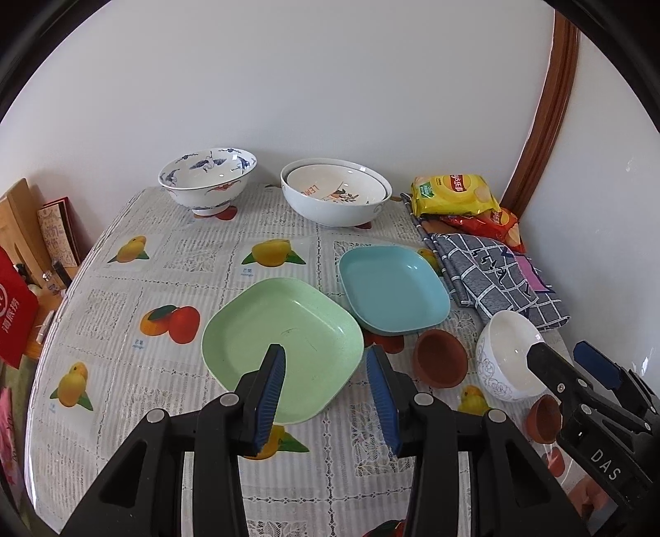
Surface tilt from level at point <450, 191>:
31 deg
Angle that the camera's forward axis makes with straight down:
46 deg
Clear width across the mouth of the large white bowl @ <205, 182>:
6.5 inches
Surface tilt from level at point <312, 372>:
6 deg
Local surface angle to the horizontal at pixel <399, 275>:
8 deg
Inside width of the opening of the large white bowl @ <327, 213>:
7.4 inches
